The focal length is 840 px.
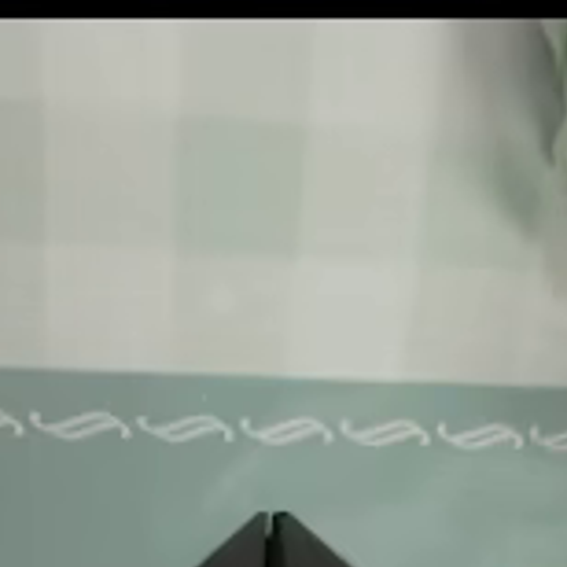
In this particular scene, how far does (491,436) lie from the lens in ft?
1.03

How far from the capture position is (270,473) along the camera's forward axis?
30.7 cm

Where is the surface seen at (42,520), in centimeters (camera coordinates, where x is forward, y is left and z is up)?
(29.9, 8.8, -8.6)

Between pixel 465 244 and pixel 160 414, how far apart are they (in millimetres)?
122

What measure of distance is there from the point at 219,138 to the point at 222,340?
68 mm

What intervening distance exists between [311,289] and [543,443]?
0.359ft

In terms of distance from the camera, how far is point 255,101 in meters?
0.28

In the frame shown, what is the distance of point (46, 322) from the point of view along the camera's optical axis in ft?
0.93

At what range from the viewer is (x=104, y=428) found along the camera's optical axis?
11.59 inches

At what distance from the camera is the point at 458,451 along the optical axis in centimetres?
31.4

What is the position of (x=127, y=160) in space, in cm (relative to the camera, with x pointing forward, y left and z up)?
(27.4, 5.0, 3.9)

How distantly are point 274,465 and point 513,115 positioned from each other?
0.480 ft

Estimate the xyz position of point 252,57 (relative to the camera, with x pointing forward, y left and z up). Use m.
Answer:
(0.271, 0.010, 0.070)

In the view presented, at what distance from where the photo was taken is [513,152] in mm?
291

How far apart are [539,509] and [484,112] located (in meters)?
0.15

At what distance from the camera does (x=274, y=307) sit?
29.3 centimetres

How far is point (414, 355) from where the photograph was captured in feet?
1.00

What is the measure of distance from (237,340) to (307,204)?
0.05 m
